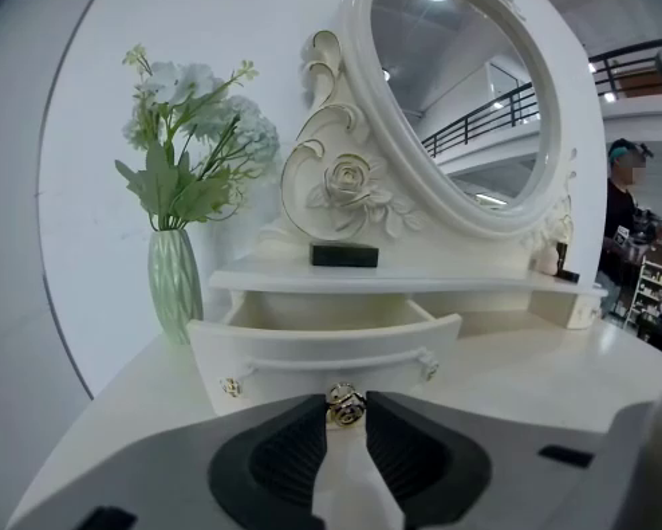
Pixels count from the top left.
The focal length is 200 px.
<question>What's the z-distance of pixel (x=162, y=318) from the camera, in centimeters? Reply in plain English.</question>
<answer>From the lens, pixel (x=162, y=318) is about 17 cm away.</answer>
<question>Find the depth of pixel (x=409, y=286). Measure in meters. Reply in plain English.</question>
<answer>The depth of pixel (x=409, y=286) is 0.16 m.</answer>
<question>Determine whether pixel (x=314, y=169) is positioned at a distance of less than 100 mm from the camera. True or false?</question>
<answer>False.</answer>
